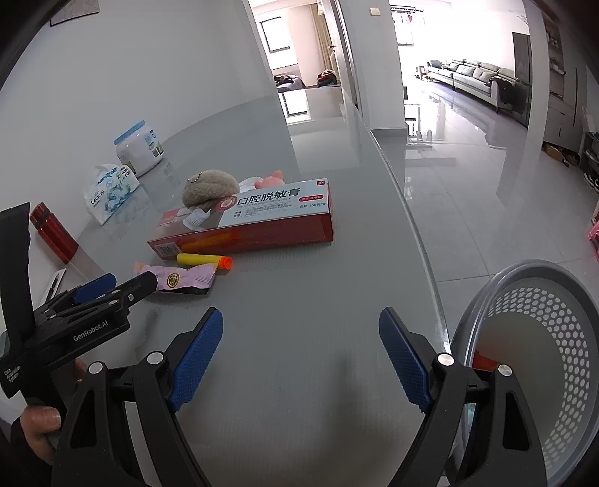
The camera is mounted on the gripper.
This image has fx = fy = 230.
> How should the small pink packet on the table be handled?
Grasp it gently, without crushing it.
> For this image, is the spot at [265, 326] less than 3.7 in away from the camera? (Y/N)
N
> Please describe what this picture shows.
A gripper with open, blue-padded jaws is positioned over a grey tabletop bearing various small items, with a perforated basket to the right and a bright room with a sofa in the background.
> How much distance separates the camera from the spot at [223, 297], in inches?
7.7 in
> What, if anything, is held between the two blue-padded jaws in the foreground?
Nothing; the jaws are open.
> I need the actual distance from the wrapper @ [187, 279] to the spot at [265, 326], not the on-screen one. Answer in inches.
3.4 in
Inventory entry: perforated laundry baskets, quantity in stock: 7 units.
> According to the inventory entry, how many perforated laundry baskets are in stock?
There are 7 units in stock.
